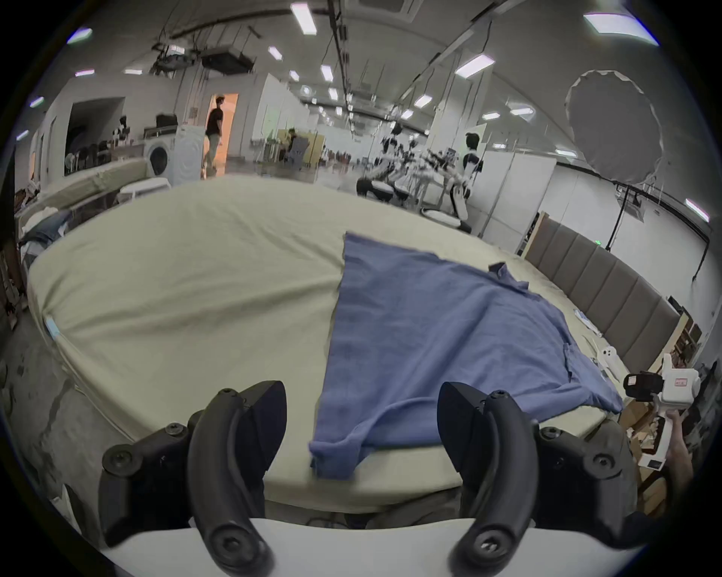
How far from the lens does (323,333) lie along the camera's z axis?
0.729 feet

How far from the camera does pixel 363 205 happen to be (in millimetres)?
867

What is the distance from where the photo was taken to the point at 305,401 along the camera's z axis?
155 millimetres

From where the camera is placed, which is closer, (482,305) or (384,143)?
(482,305)

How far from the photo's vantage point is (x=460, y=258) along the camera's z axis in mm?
631

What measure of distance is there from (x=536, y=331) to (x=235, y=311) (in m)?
0.543

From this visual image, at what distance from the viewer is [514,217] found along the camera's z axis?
2561 mm

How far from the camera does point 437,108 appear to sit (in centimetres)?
459.3

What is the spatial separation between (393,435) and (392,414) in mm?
20

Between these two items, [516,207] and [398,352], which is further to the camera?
[516,207]

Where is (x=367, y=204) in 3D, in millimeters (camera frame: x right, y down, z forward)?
(30, -388, 927)

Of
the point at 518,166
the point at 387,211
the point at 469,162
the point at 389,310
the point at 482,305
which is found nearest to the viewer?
the point at 389,310

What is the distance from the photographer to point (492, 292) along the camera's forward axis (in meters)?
0.440

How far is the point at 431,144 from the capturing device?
498.4 centimetres

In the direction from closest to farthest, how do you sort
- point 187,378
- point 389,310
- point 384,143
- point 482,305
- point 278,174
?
point 187,378 < point 389,310 < point 482,305 < point 384,143 < point 278,174

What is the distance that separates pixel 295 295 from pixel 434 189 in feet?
17.685

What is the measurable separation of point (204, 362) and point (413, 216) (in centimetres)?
103.2

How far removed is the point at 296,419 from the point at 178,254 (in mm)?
312

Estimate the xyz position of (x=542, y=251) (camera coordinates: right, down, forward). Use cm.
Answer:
(117.5, -24.4, 104.7)

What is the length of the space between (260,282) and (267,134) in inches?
306.76

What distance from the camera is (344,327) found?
234 mm

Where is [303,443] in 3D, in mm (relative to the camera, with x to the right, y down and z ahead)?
(-42, 113, 126)

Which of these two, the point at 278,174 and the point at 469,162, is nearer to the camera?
the point at 469,162
